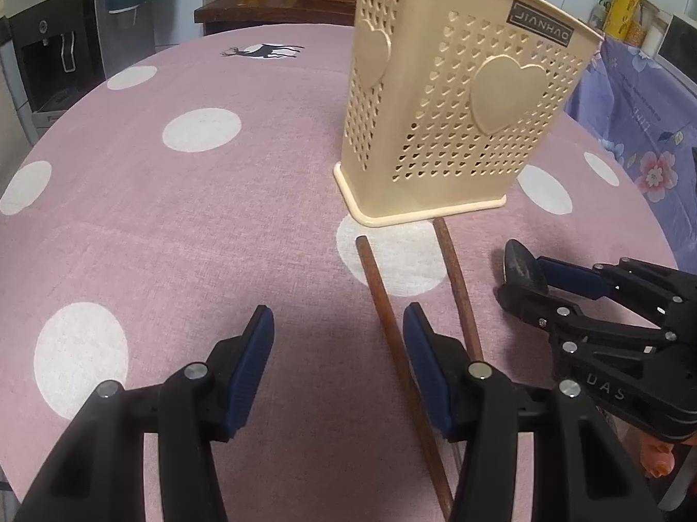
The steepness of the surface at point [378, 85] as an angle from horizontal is 88 degrees.
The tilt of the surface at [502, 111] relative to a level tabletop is 86 degrees.
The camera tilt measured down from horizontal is 55 degrees.
